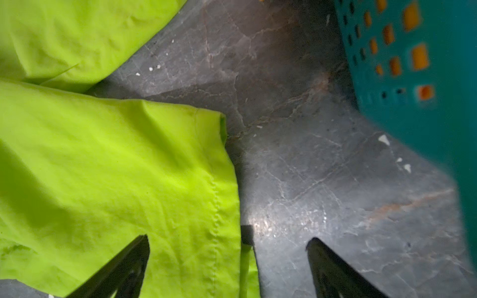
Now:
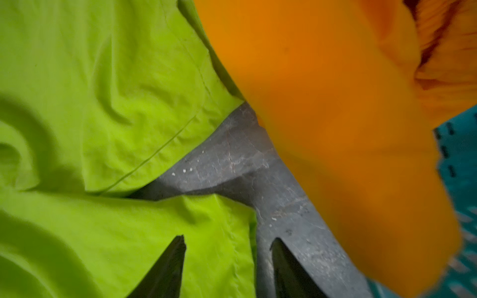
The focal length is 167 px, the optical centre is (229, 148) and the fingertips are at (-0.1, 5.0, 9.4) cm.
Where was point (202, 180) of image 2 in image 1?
[172, 80]
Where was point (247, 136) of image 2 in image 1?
[230, 14]
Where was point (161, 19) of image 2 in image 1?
out of view
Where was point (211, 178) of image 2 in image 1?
[183, 77]
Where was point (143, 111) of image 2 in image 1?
out of view
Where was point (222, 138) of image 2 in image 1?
[198, 20]
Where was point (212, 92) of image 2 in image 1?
out of view
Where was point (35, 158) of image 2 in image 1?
out of view
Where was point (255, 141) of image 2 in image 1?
[239, 21]
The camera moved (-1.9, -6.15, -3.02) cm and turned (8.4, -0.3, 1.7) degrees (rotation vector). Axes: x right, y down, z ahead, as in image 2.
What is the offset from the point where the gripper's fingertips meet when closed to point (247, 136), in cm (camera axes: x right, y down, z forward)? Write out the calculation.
In image 1: (230, 14)
Lens distortion: small
Corrected for the turn = (230, 14) rotated by (-8.4, 0.3, -1.7) degrees = (227, 50)
Shift in y = 50 - 136 = -86 px
Pixels from centre = 50 - 148 = -98 px
Depth = (focal length * move down - pixels from centre * move ahead) / shift = (167 * (-6.15) - (-98) * (-3.02)) / (-86) = (-1027.05 - 295.96) / (-86) = -1323.01 / (-86) = 15.4 cm
Right of the camera = (x - centre x) * depth / focal length = (247 - 229) * 15.4 / 167 = 1.7 cm
Down from the camera = (y - centre y) * depth / focal length = (136 - 148) * 15.4 / 167 = -1.1 cm
From the fingertips = (right, down, depth) - fingertips = (1.7, -1.1, 15.4) - (-0.1, 5.0, 9.4) = (1.8, -6.1, 6.0) cm
Between the fingers? no
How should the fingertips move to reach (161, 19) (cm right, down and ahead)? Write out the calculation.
In image 1: out of view, so can't triangulate
Depth ≈ 16.7 cm
Right of the camera ≈ -6.8 cm
Down from the camera ≈ -12.1 cm
From the fingertips = (right, down, depth) - fingertips = (-6.8, -12.1, 16.7) - (-0.1, 5.0, 9.4) = (-6.7, -17.1, 7.3) cm
Between the fingers? no
